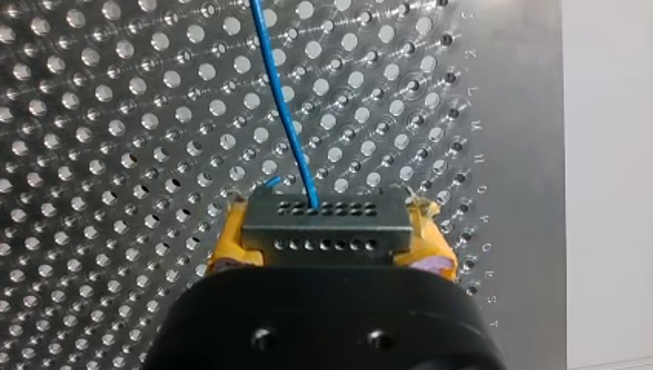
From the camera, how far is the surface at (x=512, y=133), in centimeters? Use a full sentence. From the viewpoint of this photo, the surface at (x=512, y=133) is 26.9 centimeters away.
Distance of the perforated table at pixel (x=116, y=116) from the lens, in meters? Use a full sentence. From the viewpoint of this photo, the perforated table at pixel (x=116, y=116) is 0.266 meters away.
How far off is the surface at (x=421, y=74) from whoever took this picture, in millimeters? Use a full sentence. The surface at (x=421, y=74) is at a depth of 257 millimeters.
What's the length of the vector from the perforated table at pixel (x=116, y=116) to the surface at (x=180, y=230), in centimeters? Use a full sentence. The perforated table at pixel (x=116, y=116) and the surface at (x=180, y=230) are 7.8 centimeters apart.
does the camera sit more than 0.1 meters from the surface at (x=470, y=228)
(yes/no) Yes
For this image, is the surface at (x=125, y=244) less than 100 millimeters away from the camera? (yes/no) No
